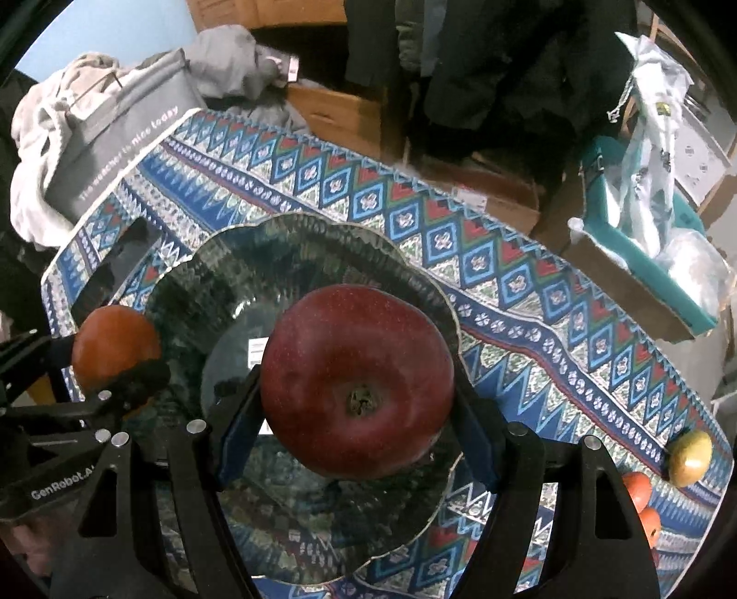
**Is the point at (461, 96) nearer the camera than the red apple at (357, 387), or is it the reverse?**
red apple at (357, 387)

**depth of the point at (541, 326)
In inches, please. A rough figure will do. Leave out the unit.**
6

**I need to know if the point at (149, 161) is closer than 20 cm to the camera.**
no

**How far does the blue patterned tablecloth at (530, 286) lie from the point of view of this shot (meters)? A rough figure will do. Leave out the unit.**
0.19

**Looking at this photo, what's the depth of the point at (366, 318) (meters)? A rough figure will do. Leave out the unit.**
0.08

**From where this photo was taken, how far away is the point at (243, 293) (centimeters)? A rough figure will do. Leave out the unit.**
23

